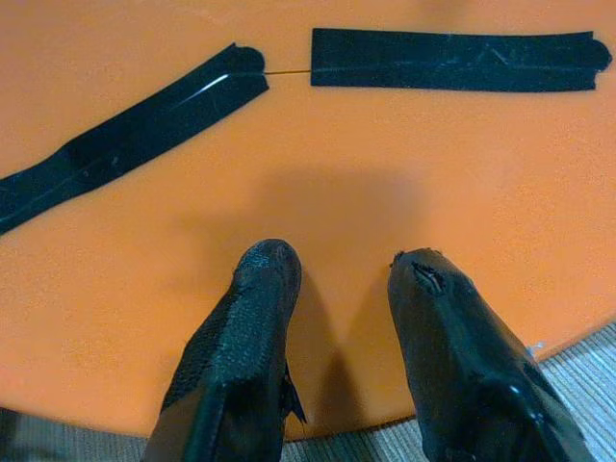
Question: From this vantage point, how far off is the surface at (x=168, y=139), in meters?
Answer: 0.131 meters.

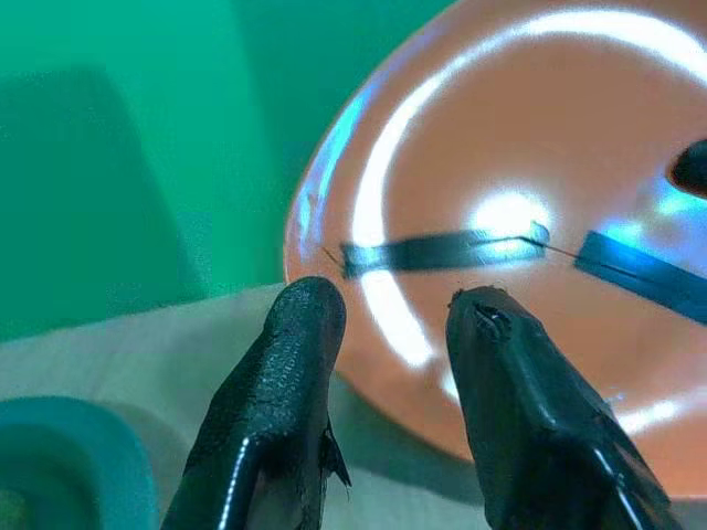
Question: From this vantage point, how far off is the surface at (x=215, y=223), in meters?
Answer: 0.321 meters.

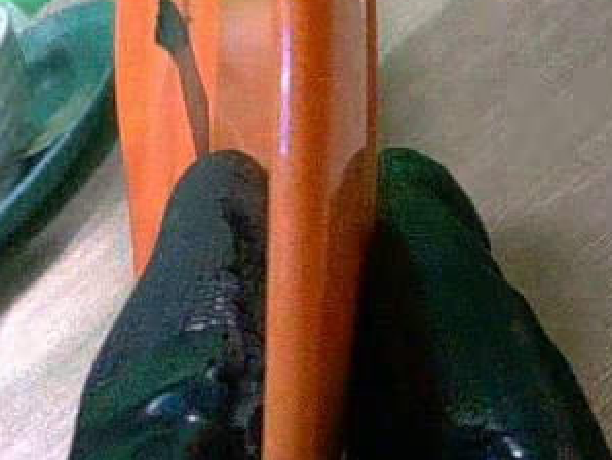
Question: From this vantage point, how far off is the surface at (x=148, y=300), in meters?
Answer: 0.069 meters.

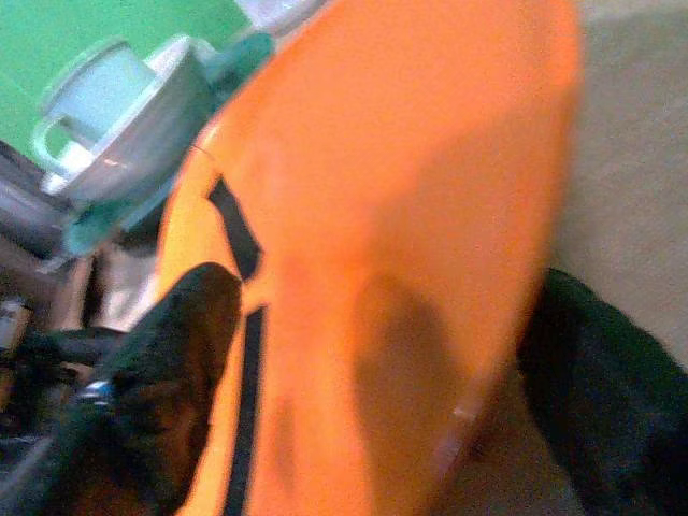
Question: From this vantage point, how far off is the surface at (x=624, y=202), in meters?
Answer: 0.109 meters.

